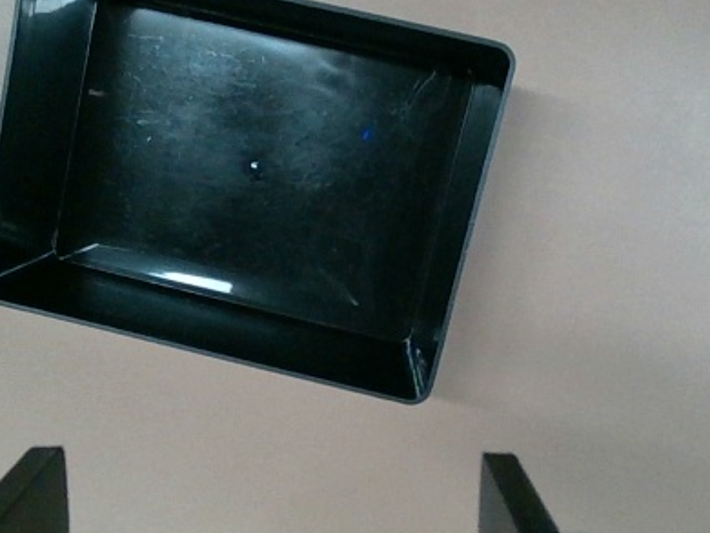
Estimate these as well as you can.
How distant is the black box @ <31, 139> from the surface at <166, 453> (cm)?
About 28.0cm
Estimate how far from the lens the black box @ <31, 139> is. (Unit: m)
About 0.485m
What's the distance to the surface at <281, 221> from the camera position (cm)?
About 55.4cm
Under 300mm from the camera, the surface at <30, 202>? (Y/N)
N
